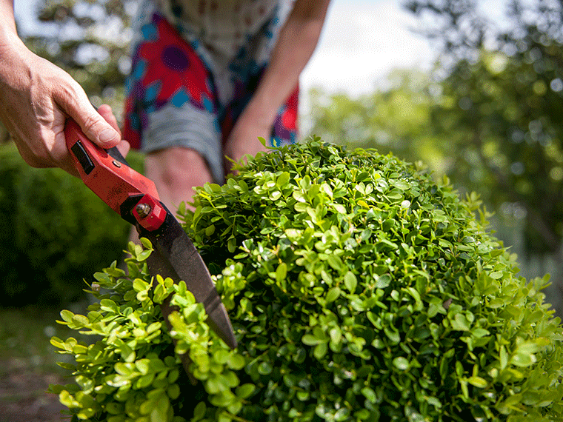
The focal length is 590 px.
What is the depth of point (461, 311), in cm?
52.9
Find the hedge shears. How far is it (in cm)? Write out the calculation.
Position in the image: (149, 223)
Edges: (67, 121), (235, 345)
Size in the image = √((235 − 67)² + (345 − 121)²) = 280 px
Actual size ≈ 28.2 cm
Distance = focal length × actual size ÷ size in the image = 590 × 28.2 ÷ 280 = 59.4 cm
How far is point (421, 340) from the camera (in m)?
0.515
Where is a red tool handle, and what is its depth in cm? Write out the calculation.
Position in the image: (115, 180)
Edges: (64, 131), (161, 224)
Size in the image = √((161 − 64)² + (224 − 131)²) = 134 px
Actual size ≈ 14.0 cm
Distance = focal length × actual size ÷ size in the image = 590 × 14.0 ÷ 134 = 61.6 cm
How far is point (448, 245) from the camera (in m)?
0.564
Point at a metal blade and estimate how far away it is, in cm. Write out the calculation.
Position in the image: (190, 272)
Edges: (158, 230), (235, 346)
Size in the image = √((235 − 158)² + (346 − 230)²) = 139 px
Actual size ≈ 13.4 cm
Distance = focal length × actual size ÷ size in the image = 590 × 13.4 ÷ 139 = 56.9 cm
